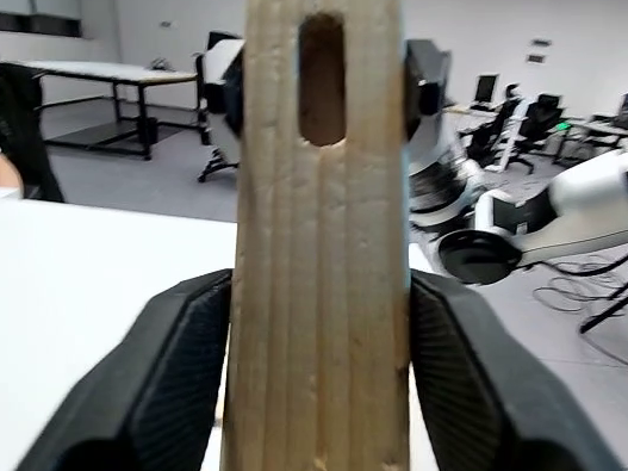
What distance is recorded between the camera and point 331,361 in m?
0.077

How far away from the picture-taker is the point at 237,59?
3.62 inches

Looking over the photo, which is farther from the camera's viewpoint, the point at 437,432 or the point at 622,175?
the point at 622,175

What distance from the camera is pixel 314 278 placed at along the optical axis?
0.080m

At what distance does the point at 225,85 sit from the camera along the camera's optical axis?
0.280ft

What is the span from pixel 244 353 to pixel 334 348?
2.0 centimetres

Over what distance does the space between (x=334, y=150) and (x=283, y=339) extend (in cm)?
4.6

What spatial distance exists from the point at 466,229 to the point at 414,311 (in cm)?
27.4

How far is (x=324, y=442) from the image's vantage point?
75 mm

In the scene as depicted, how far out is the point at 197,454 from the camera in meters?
0.068

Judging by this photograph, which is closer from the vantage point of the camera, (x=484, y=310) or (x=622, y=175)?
(x=484, y=310)

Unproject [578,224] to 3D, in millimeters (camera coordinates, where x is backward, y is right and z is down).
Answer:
(-298, 213, -8)

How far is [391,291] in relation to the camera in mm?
79

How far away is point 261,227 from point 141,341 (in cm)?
3.4

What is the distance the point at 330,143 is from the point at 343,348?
0.051m

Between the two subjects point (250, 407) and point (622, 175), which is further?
point (622, 175)

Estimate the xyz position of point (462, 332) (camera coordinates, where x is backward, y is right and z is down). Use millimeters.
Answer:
(-65, 27, 17)

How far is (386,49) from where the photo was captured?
0.090m

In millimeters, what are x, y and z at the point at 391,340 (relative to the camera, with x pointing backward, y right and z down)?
(-78, 17, 23)

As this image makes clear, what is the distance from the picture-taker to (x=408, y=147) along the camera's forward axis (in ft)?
0.294

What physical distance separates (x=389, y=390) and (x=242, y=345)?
33 millimetres
